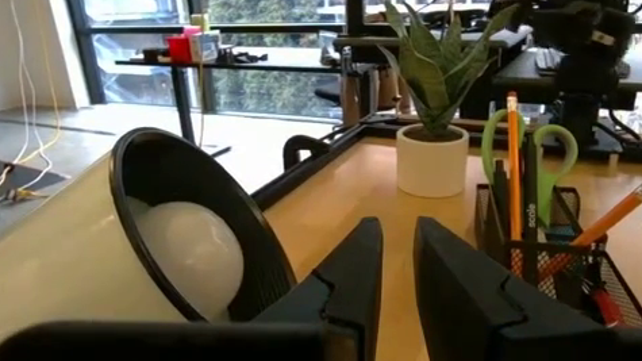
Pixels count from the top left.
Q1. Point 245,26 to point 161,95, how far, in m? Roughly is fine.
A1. 1.07

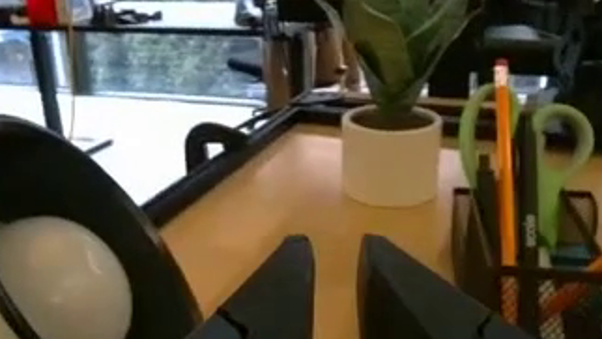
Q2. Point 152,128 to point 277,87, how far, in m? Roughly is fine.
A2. 1.26

